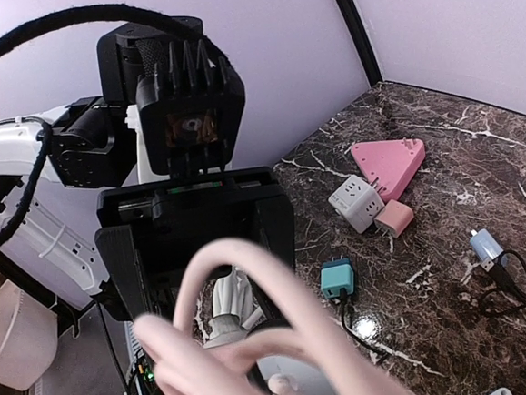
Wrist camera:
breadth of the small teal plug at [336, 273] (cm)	4.3
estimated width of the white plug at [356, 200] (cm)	6.8
